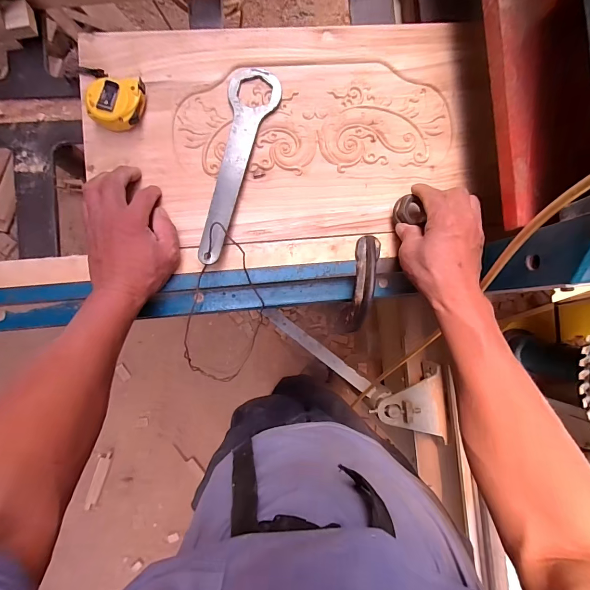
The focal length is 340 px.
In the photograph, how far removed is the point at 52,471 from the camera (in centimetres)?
24.0

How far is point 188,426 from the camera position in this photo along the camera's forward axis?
127.4cm

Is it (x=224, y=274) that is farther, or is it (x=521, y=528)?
(x=224, y=274)

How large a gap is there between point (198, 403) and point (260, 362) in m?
0.278

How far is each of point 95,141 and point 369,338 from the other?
91.1 cm

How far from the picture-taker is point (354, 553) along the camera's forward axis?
0.807 feet

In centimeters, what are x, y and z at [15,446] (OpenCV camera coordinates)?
(-19.3, 10.5, 23.5)

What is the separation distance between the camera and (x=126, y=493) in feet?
4.135

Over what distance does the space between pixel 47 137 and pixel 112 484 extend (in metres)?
1.258

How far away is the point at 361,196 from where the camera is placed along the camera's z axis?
1.473 feet

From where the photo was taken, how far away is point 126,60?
1.425 feet

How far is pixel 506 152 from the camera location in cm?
35.4

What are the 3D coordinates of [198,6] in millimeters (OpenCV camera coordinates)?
(-140, -418, 492)

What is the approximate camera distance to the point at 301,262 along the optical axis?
1.447ft

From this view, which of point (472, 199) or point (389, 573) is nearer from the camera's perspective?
point (389, 573)

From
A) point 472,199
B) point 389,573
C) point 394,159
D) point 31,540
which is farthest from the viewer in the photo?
point 394,159

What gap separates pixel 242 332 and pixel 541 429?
3.594 feet

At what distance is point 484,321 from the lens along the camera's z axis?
337 millimetres

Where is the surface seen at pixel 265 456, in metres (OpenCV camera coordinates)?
(-0.038, 0.212, 0.447)

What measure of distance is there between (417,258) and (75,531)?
1.520 metres

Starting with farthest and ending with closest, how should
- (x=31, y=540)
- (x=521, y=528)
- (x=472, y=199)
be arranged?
1. (x=472, y=199)
2. (x=521, y=528)
3. (x=31, y=540)

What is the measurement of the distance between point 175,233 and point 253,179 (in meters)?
0.121

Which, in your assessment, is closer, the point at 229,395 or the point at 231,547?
the point at 231,547
